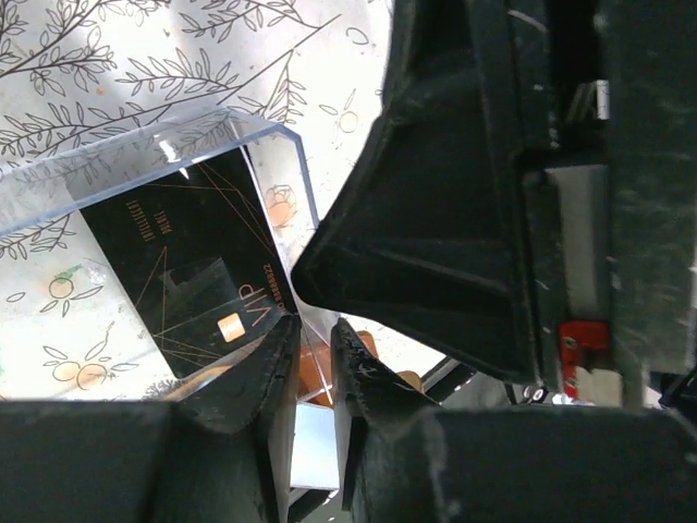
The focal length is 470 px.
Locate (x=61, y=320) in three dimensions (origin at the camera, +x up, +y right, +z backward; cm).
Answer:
(-2.3, -10.9, -17.1)

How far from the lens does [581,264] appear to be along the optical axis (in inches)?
3.16

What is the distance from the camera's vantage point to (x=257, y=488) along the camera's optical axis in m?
0.059

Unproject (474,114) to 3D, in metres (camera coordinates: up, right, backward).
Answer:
(0.026, 0.022, -0.084)

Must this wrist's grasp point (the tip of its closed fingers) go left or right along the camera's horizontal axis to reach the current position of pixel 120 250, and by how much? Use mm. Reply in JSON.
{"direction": "left", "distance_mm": 64}

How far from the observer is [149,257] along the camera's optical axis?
155 millimetres

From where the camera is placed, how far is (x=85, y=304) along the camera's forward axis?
173 mm

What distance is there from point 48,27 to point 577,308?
0.533 feet

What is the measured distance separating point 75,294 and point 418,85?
5.95 inches

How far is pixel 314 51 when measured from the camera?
0.600ft

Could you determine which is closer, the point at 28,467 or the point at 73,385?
the point at 28,467

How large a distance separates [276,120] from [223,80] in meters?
0.025

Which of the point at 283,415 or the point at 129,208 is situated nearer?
the point at 283,415

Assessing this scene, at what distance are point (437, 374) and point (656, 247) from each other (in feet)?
0.839

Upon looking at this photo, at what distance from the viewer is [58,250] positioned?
6.34 inches

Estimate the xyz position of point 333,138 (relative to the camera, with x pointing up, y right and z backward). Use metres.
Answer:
(0.053, -0.007, -0.202)

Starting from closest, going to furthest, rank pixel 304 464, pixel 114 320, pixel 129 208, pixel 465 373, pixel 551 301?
pixel 551 301 < pixel 129 208 < pixel 114 320 < pixel 304 464 < pixel 465 373

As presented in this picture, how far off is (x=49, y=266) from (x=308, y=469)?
185mm

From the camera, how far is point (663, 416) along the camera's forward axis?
3.5cm

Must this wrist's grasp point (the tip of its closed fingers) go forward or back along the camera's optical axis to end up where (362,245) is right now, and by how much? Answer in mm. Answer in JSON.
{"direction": "back", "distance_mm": 24}

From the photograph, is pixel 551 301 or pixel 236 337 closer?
pixel 551 301

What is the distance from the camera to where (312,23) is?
17.8cm

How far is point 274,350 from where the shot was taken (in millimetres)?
109

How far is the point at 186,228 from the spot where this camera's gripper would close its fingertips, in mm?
55

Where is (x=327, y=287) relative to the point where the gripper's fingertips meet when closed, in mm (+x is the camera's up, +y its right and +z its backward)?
(13, 5, 7)

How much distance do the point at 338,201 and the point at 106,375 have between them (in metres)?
0.136

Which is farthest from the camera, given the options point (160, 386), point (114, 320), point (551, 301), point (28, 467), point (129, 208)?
point (160, 386)
